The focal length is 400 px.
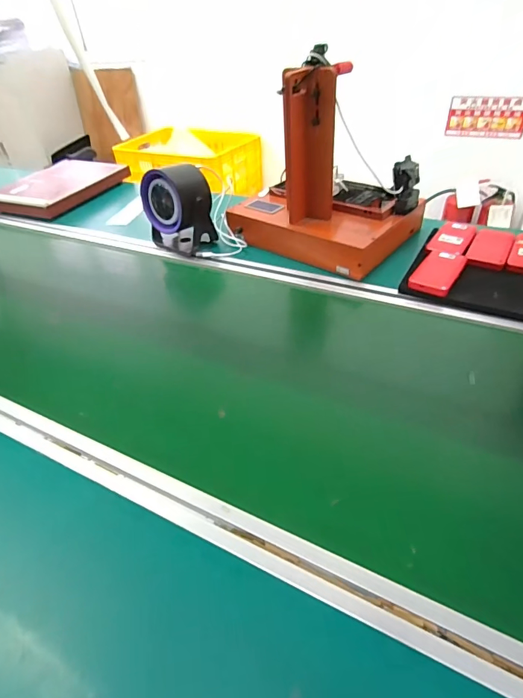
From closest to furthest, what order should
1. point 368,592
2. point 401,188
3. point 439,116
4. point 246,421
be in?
point 368,592 → point 246,421 → point 401,188 → point 439,116

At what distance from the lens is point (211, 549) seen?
0.376m

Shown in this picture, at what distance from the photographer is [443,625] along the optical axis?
321 mm

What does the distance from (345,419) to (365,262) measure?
28.2 cm

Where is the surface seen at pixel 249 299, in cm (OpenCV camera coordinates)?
(-2.9, -12.1, 98.6)

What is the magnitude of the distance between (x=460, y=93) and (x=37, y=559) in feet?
7.704

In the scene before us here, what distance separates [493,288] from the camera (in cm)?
65.5

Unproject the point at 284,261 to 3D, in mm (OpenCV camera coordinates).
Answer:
(46, -173, 787)

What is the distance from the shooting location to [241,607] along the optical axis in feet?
1.140

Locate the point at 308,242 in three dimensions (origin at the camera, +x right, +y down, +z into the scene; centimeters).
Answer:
(9.0, -20.6, 76.8)

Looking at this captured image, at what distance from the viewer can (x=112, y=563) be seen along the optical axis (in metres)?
0.385

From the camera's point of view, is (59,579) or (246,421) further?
(246,421)

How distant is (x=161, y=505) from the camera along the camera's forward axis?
16.34 inches

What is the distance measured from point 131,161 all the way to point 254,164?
0.729 meters

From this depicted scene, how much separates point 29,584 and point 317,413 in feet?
1.325

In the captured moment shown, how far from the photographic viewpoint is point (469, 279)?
67.5cm

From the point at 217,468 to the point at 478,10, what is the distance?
7.443 feet

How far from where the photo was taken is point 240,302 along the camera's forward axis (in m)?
0.987

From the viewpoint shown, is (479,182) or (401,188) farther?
(479,182)

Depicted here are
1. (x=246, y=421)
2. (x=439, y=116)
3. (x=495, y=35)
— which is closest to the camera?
(x=246, y=421)

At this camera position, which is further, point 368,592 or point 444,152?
point 444,152

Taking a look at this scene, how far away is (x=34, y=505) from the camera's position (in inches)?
17.09

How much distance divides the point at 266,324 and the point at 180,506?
0.645 metres
